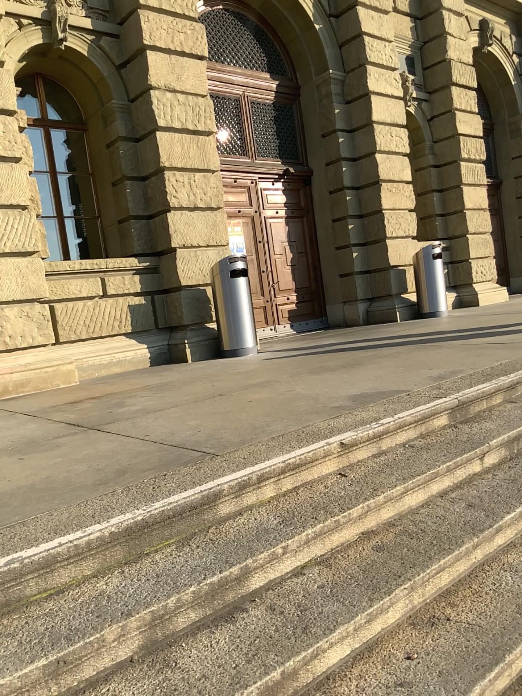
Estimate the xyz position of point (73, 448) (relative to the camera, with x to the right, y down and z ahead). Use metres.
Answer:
(-0.89, 0.52, 2.76)

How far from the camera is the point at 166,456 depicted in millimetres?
2549

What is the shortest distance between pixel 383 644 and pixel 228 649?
1.56ft

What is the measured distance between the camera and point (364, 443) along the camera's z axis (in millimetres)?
2734

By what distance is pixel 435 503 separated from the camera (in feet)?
7.79

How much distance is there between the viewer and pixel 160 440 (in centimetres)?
281

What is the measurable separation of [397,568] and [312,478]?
580mm

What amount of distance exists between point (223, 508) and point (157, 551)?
34cm

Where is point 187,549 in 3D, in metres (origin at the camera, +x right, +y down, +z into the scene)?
(-0.24, 0.69, 1.91)

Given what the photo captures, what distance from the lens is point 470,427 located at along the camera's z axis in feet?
9.82

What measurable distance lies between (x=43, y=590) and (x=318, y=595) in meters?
0.82

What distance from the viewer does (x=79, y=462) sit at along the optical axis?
2.54 metres

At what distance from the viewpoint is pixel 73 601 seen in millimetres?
1648

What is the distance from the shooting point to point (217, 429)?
2.95 meters

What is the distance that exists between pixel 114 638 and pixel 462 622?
105 cm

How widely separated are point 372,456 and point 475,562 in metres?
0.66

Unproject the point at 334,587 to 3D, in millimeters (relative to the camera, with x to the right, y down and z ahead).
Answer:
(238, 786, 1837)

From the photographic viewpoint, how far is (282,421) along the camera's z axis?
299 cm
